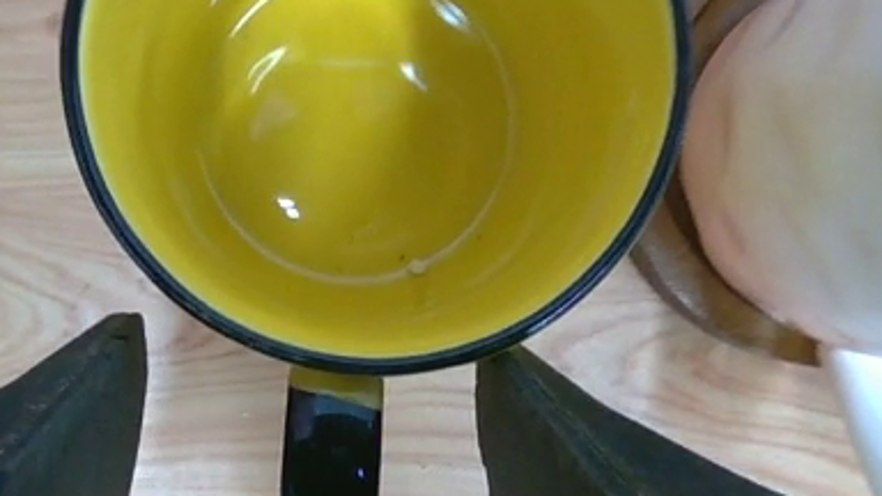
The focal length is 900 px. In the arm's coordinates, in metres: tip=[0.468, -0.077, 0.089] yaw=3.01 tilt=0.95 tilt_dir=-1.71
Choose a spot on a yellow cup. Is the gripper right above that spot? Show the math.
Yellow cup: at (373, 56)
Going straight down, the gripper lands at: (308, 347)
Gap right in the picture ≈ 0.012 m
Gap up in the picture ≈ 0.061 m
Picture right, in the arm's axes = (cos(yaw), sin(yaw)) = (cos(3.01), sin(3.01)) = (-0.991, 0.131)
Picture up, in the arm's axes = (-sin(yaw), cos(yaw)) = (-0.131, -0.991)
Move = gap right × picture right + gap up × picture up = 0.012 × (-0.991, 0.131) + 0.061 × (-0.131, -0.991) = (-0.020, -0.059) m
Target = tip + move = (0.468, -0.077) + (-0.020, -0.059) = (0.448, -0.136) m
Distance to move = √((-0.020)² + (-0.059)²) = 0.062 m
Lined up (within 0.02 m)? 0.062 ≥ 0.02, so no
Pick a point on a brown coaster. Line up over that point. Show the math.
Brown coaster: at (713, 295)
Going straight down, the gripper lands at: (308, 347)
Gap right in the picture ≈ 0.094 m
Gap up in the picture ≈ 0.011 m
Picture right, in the arm's axes = (cos(yaw), sin(yaw)) = (cos(3.01), sin(3.01)) = (-0.991, 0.131)
Picture up, in the arm's axes = (-sin(yaw), cos(yaw)) = (-0.131, -0.991)
Move = gap right × picture right + gap up × picture up = 0.094 × (-0.991, 0.131) + 0.011 × (-0.131, -0.991) = (-0.095, 0.001) m
Target = tip + move = (0.468, -0.077) + (-0.095, 0.001) = (0.373, -0.076) m
Distance to move = √((-0.095)² + 0.001²) = 0.095 m
Lined up already (within 0.02 m)? 0.095 ≥ 0.02, so no
